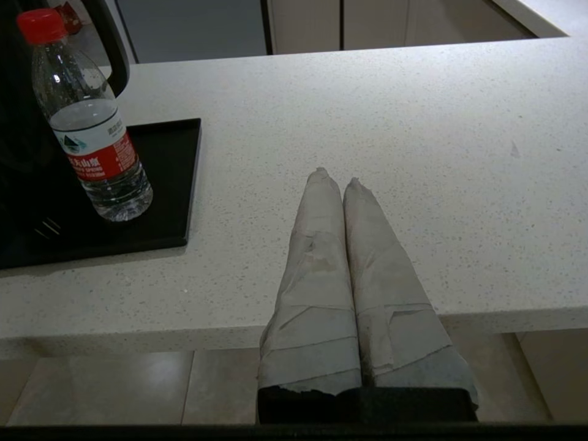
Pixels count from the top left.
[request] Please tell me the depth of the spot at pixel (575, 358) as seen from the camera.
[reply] 859 millimeters.
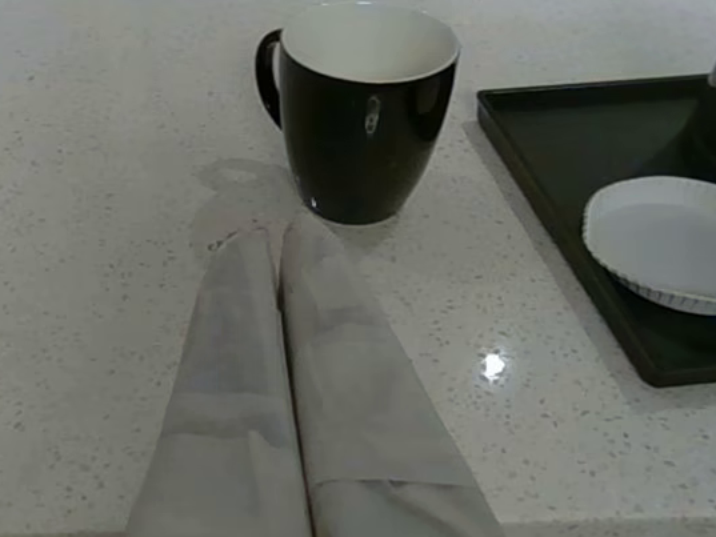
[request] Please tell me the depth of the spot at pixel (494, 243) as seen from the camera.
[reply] 490 millimeters.
